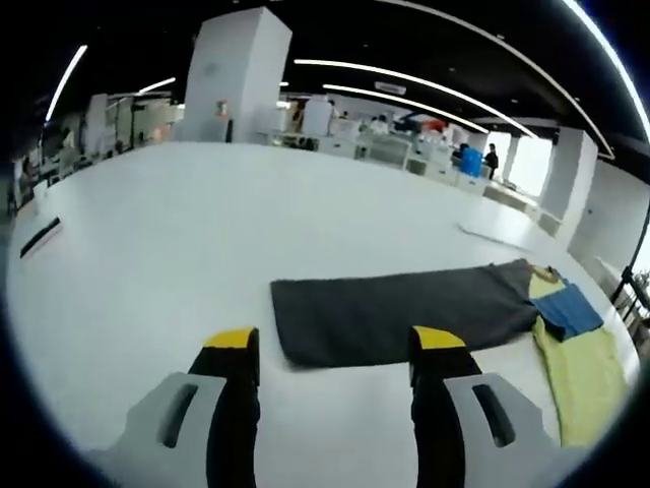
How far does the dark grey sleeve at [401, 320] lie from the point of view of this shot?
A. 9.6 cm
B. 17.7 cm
B. 17.7 cm
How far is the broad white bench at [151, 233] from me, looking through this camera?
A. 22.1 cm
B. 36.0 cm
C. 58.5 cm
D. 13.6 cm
A. 22.1 cm
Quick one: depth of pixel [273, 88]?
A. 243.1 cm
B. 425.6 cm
A. 243.1 cm
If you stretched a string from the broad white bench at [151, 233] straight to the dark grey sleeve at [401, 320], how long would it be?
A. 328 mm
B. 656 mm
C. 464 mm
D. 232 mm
A. 328 mm
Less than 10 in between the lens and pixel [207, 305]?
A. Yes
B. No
A. Yes
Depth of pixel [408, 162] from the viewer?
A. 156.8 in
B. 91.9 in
B. 91.9 in
